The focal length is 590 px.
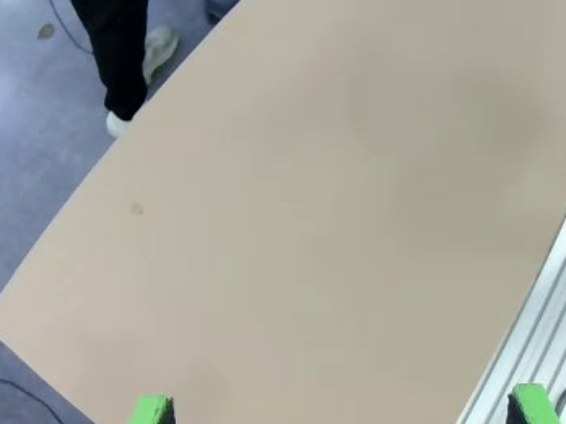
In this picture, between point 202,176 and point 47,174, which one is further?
point 47,174

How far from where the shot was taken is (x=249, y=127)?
2.720 feet

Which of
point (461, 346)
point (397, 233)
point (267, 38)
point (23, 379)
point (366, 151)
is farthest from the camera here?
point (23, 379)

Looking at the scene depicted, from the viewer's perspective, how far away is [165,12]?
215.6 centimetres

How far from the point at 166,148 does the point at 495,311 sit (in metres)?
0.497

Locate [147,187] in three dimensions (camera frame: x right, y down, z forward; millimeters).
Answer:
(-189, -35, 809)

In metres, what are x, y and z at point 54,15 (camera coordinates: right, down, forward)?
(-0.956, -0.816, 2.242)

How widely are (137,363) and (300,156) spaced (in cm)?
34.5

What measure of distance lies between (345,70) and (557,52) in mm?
335

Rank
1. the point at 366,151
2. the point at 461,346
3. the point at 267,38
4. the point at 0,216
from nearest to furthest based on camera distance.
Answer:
1. the point at 461,346
2. the point at 366,151
3. the point at 267,38
4. the point at 0,216

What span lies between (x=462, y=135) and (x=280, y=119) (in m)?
0.256

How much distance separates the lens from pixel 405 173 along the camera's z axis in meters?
0.772

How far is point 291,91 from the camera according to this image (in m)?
0.846

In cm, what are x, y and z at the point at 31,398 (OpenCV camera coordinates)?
(-76.7, 54.7, 161.0)

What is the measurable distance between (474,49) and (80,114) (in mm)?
1536

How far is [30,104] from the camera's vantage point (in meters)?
2.059

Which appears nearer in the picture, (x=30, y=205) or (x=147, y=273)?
(x=147, y=273)

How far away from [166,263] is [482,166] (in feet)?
1.438

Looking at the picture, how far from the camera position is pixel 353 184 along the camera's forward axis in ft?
2.536

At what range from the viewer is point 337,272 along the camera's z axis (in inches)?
28.58

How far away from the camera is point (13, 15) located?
228.5 centimetres

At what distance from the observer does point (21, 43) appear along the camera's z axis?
220.3 centimetres

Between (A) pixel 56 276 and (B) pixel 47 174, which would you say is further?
(B) pixel 47 174
